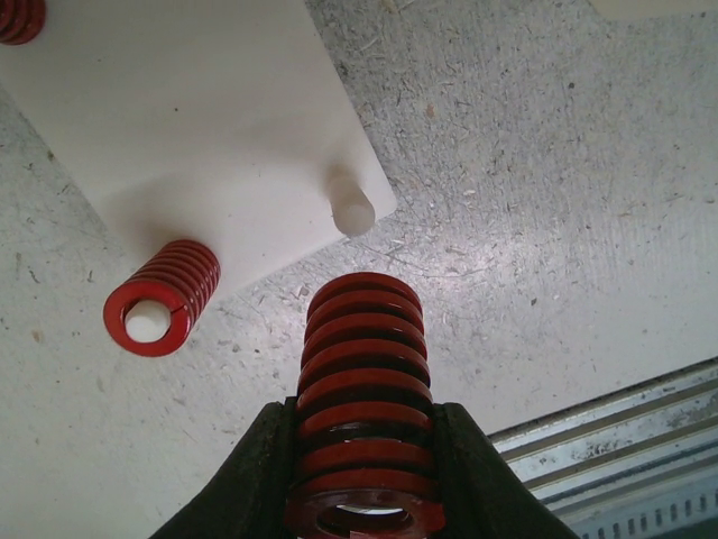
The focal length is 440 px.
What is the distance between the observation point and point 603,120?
0.212 m

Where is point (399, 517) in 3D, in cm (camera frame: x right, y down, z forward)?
(0.7, 4.8, 8.6)

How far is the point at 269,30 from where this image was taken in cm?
17.2

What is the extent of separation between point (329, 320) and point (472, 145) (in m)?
0.142

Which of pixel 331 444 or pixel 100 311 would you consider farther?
pixel 100 311

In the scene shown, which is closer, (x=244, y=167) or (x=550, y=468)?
(x=244, y=167)

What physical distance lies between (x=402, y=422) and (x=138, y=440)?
8.80 inches

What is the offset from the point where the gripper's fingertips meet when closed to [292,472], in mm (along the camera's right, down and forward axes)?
(-14, 3, -15)

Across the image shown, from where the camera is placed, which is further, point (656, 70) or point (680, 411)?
point (680, 411)

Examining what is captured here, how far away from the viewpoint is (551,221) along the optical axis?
22.7cm

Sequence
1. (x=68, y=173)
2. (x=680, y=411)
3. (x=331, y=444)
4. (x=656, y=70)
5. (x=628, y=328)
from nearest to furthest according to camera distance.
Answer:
(x=331, y=444)
(x=68, y=173)
(x=656, y=70)
(x=628, y=328)
(x=680, y=411)

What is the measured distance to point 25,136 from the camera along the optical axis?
7.41 inches

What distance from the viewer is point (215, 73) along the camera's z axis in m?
0.174

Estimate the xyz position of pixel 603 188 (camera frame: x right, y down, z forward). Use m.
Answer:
(0.122, -0.045, 0.224)

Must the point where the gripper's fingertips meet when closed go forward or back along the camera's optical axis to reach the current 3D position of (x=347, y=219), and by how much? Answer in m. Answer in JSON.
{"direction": "forward", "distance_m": 0.044}

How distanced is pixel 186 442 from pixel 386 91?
218 millimetres

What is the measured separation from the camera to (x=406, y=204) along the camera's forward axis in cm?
21.6

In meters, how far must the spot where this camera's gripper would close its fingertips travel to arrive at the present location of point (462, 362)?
0.165

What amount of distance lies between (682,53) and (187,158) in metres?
0.233

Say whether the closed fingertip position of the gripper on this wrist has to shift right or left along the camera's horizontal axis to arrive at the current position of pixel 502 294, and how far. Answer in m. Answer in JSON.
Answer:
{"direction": "right", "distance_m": 0.073}

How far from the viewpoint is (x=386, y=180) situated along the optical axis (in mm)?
196

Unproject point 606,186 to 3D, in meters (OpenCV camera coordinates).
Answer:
(0.124, -0.045, 0.224)

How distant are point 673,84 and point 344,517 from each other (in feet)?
0.792

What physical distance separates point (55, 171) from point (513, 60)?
8.39 inches

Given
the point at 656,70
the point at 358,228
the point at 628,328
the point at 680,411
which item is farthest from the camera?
the point at 680,411

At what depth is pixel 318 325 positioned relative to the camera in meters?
0.104

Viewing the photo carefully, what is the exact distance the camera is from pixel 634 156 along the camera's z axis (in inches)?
8.65
